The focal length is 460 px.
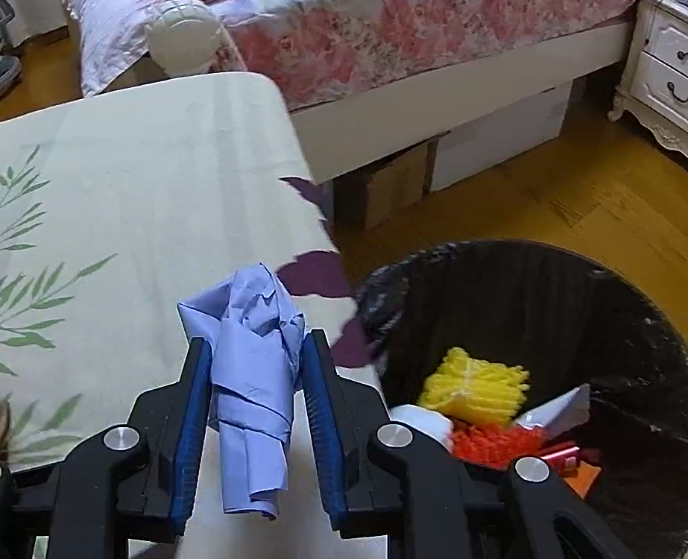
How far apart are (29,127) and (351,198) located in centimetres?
79.1

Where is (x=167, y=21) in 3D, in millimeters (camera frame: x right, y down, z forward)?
(-194, -299, 439)

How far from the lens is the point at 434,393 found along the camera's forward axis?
0.292 m

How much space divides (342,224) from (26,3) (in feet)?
7.960

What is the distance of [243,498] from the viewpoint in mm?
89

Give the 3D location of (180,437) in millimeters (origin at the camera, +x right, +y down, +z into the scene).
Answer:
(-28, 29, 76)

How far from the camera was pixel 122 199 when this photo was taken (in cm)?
23.0

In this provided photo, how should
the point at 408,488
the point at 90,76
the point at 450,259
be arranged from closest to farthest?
the point at 408,488 < the point at 450,259 < the point at 90,76

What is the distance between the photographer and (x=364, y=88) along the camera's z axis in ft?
2.439

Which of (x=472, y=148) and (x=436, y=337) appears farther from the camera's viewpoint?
(x=472, y=148)

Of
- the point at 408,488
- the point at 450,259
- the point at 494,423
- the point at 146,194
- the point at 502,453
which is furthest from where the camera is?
the point at 450,259

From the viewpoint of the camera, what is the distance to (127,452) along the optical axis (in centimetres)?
6.7

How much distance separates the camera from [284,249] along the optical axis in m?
0.215

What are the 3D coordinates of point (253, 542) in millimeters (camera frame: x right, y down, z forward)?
(-26, 89, 133)

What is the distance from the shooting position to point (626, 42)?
130.6 centimetres

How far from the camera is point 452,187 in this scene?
1221 mm

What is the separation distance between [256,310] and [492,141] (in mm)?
1225

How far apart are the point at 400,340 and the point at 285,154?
142mm

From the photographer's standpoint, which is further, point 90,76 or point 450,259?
point 90,76

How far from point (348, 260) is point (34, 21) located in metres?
2.493

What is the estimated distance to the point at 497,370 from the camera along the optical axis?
30.0 cm

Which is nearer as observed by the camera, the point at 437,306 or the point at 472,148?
the point at 437,306

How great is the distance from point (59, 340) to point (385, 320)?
179 millimetres
